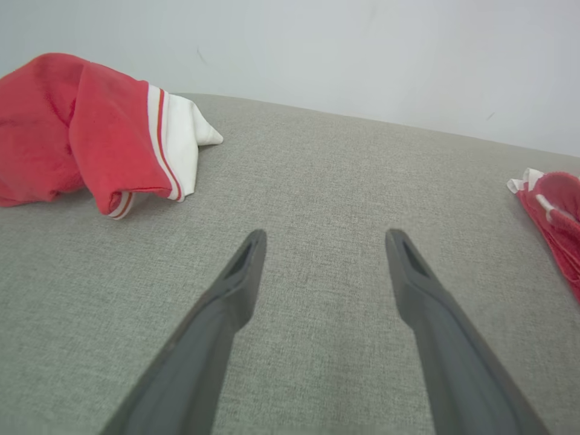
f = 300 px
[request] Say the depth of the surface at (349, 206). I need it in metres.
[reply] 0.241 metres.
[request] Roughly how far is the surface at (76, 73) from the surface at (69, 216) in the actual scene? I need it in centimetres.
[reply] 10.3 centimetres.
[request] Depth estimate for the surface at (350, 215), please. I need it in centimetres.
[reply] 23.3 centimetres.
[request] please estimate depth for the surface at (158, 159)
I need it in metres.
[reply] 0.241 metres.
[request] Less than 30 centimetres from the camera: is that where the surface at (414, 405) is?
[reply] Yep.
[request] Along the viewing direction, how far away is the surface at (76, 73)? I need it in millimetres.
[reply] 220 millimetres.
